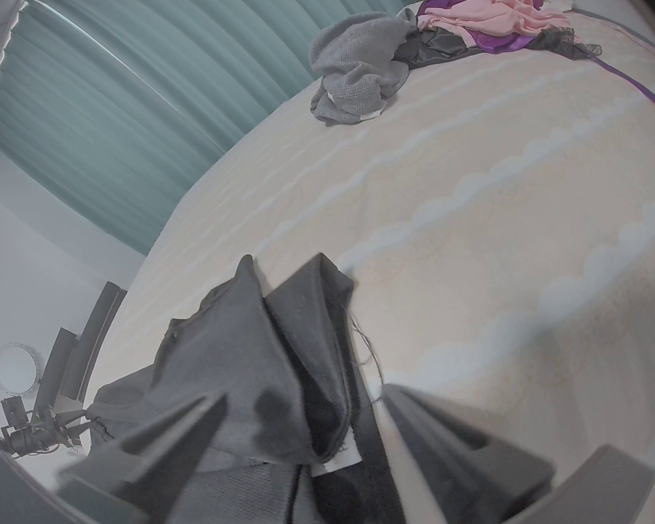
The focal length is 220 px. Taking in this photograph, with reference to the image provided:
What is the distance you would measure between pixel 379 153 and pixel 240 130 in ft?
5.018

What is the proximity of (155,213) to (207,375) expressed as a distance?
231.5 centimetres

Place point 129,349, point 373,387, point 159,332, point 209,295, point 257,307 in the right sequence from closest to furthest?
point 373,387 < point 257,307 < point 209,295 < point 159,332 < point 129,349

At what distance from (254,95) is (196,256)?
1.384 metres

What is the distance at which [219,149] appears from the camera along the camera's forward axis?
138.9cm

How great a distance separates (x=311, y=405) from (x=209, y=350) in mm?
94

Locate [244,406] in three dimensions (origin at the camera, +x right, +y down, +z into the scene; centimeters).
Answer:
(-4.1, 7.4, 9.2)

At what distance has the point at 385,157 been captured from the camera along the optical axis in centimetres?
17.8

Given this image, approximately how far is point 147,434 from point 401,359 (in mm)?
100

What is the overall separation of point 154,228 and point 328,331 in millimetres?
2525

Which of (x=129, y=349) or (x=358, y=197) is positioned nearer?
(x=358, y=197)

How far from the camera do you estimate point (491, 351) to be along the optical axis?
0.071 meters

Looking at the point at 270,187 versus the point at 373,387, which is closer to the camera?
the point at 373,387

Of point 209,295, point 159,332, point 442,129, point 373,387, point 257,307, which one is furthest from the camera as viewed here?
point 159,332

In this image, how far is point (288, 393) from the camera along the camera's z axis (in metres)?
0.087

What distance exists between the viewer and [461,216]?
0.111 m

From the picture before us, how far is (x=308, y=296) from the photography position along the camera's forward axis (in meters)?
0.112

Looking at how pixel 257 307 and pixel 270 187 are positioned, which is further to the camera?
pixel 270 187

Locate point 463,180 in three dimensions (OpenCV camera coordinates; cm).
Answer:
(8.5, -5.1, 12.2)

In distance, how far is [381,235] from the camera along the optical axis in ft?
0.438

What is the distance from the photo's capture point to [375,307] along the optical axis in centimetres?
10.9

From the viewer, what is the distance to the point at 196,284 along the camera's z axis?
252 millimetres

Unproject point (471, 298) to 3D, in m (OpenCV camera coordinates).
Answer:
(0.063, 0.015, 0.086)
